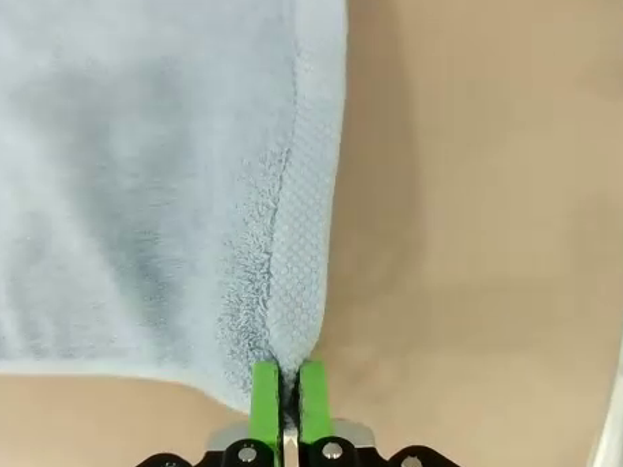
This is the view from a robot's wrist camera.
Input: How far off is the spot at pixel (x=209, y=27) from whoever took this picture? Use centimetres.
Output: Approx. 17.1 cm
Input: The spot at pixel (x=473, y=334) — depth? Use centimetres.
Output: Approx. 20.8 cm
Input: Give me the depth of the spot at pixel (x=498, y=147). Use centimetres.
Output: Approx. 19.2 cm
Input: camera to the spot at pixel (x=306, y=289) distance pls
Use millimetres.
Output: Approx. 151 mm
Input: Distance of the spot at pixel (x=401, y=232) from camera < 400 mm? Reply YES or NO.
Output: YES
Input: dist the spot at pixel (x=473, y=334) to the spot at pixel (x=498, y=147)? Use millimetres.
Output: Approx. 81 mm
